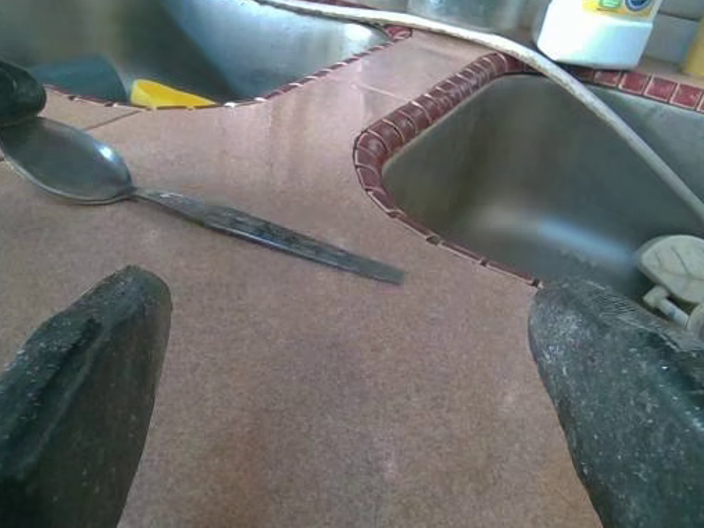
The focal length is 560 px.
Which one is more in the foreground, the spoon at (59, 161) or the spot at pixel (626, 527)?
the spot at pixel (626, 527)
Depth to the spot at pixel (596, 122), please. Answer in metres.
0.460 m
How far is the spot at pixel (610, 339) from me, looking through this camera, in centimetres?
8.1 cm
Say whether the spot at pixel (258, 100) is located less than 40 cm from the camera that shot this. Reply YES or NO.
YES
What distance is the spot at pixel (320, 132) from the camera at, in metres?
0.289 m
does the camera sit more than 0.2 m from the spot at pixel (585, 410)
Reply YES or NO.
NO
